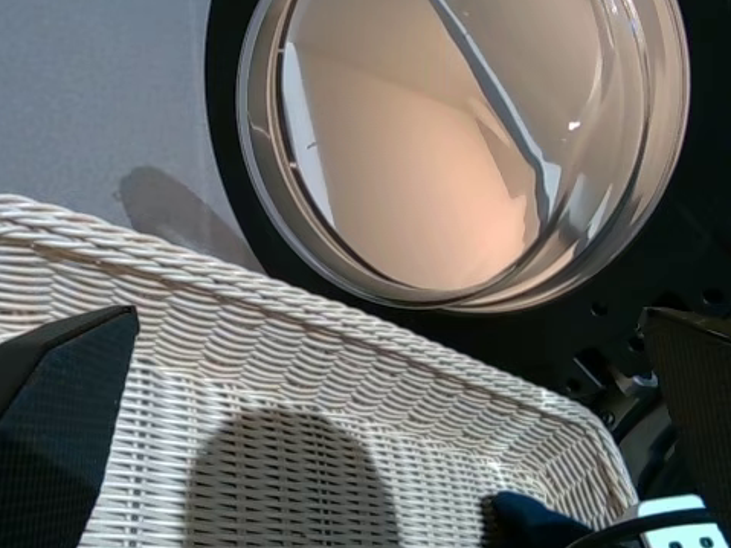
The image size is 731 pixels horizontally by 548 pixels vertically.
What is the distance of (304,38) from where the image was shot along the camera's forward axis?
37.2cm

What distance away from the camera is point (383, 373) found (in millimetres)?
344

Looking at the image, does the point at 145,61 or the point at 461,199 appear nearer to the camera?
the point at 461,199

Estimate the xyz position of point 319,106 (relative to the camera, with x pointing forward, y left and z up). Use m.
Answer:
(0.385, 0.030, 0.109)

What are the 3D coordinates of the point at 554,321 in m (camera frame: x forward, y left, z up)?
(0.421, -0.130, -0.033)

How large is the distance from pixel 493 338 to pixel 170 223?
0.465 metres

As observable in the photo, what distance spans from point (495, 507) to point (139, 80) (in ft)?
2.501

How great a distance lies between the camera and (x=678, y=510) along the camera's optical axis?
0.287 m

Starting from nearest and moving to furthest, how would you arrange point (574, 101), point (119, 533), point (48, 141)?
1. point (119, 533)
2. point (574, 101)
3. point (48, 141)

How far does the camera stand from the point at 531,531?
355 millimetres

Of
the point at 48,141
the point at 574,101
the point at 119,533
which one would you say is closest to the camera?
the point at 119,533

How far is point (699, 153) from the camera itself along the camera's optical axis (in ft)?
1.108

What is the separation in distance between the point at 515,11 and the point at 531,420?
26.4 centimetres

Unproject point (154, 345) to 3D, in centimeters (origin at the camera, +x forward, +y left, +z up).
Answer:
(28.1, 10.1, -3.5)

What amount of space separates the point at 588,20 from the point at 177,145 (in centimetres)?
63.5

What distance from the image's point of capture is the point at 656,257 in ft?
1.216

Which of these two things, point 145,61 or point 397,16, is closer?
point 397,16

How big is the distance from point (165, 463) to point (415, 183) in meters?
0.219

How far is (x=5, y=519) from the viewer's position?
65 millimetres

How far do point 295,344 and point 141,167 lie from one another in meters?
0.559

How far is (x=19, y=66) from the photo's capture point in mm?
739

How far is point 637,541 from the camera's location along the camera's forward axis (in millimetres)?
291

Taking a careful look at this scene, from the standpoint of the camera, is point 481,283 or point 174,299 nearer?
point 174,299
